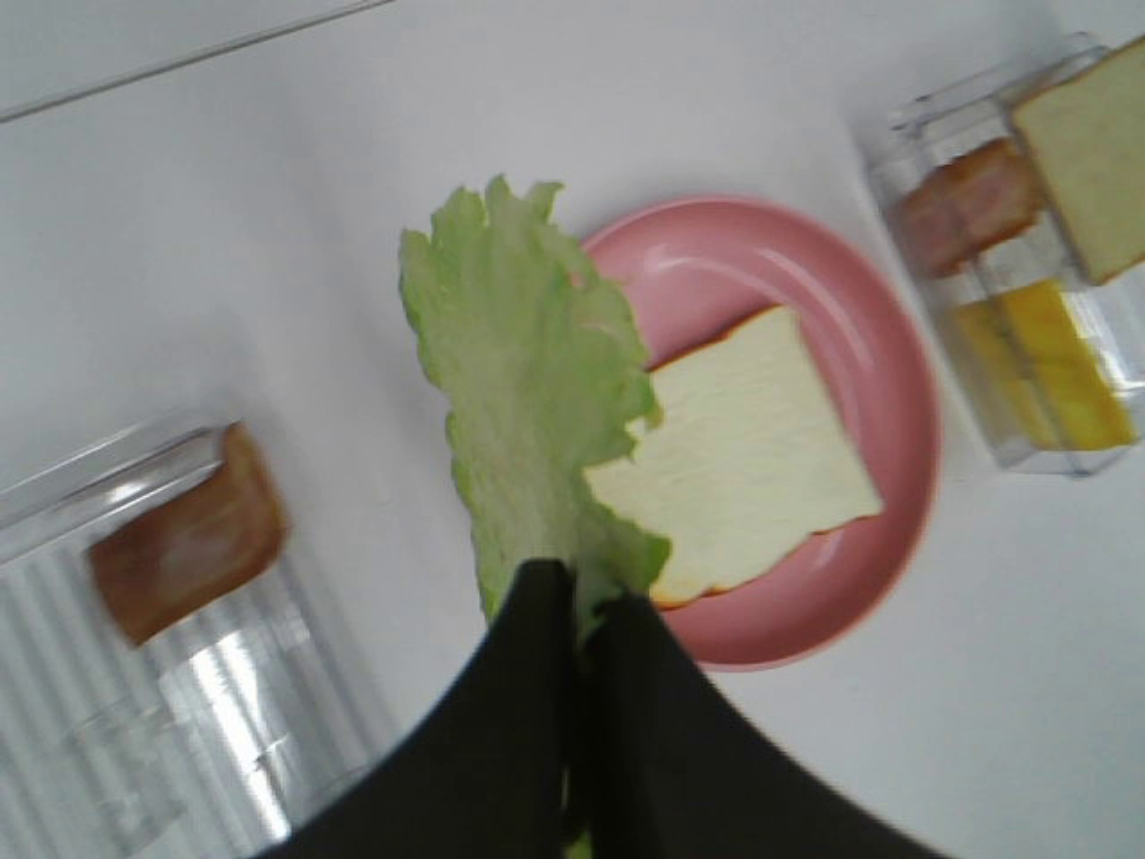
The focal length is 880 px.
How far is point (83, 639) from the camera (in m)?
0.338
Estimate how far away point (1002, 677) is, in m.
0.442
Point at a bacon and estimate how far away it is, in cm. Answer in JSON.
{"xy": [979, 197], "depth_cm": 39.9}
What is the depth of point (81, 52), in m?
0.366
